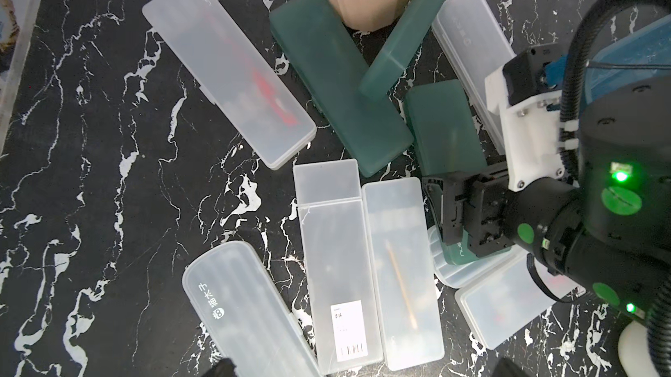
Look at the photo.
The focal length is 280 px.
pre-approach end effector alignment for the green case at column 308, row 30 ... 0.063 meters left, then 0.123 meters up
fingers to the green case at column 308, row 30 forward along the tool axis ... 0.290 meters
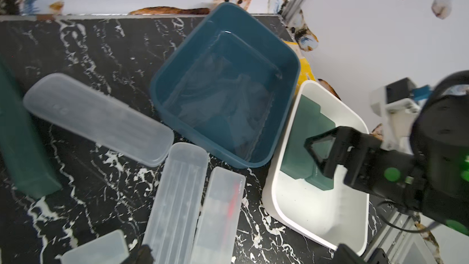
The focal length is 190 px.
fingers to the green case at column 29, row 166 forward along the tool axis ... 0.128 meters
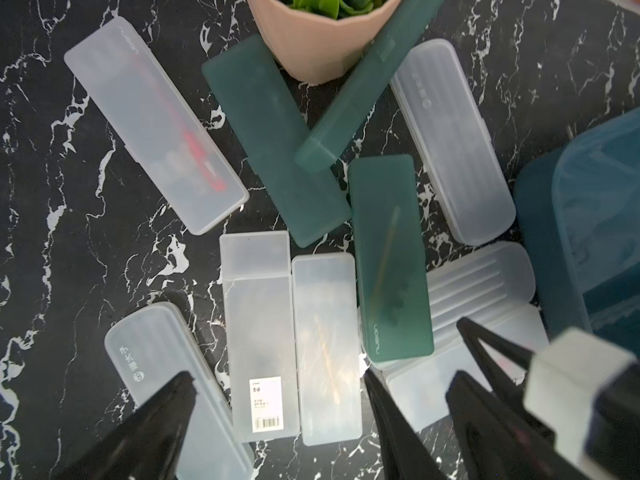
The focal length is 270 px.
fingers to the green case at column 392, row 285 forward along the tool axis ... 0.140 meters
